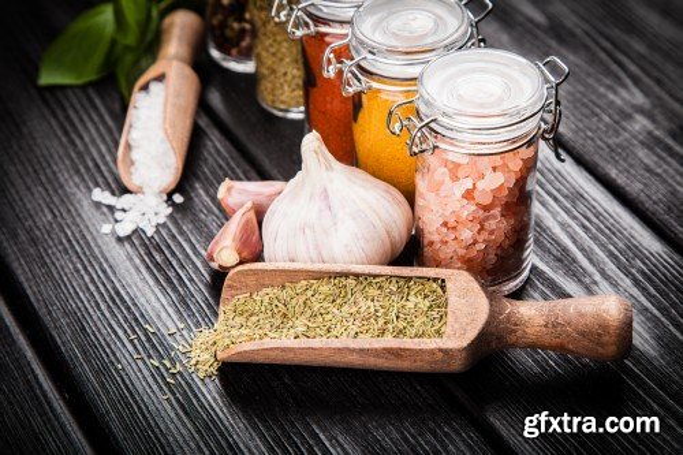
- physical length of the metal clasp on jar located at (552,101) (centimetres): 4
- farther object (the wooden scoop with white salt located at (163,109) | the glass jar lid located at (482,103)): wooden scoop with white salt
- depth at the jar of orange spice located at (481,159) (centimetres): 51
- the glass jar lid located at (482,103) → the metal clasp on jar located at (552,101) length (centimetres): 3
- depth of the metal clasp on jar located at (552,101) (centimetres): 52
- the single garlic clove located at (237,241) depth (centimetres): 56
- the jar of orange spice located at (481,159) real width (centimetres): 5
